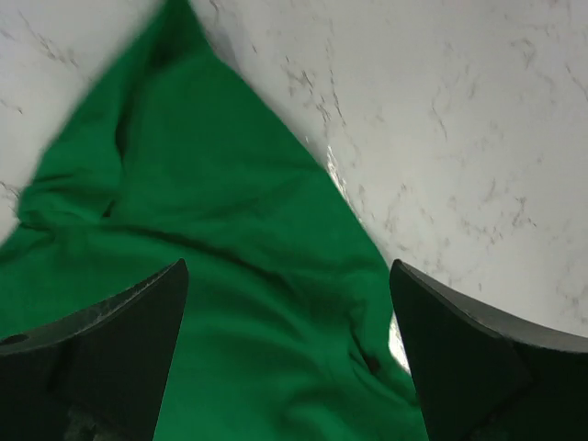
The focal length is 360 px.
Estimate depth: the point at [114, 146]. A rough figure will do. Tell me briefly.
Somewhere near 0.24 m.
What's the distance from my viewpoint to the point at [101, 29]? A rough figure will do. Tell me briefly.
Close to 0.22 m.
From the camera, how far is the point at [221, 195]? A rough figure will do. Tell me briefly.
The camera is 0.26 m from the point at [221, 195].
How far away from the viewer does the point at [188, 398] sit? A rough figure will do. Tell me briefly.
Depth: 0.30 m.
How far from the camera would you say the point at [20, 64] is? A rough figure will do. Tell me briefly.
0.22 m or so.
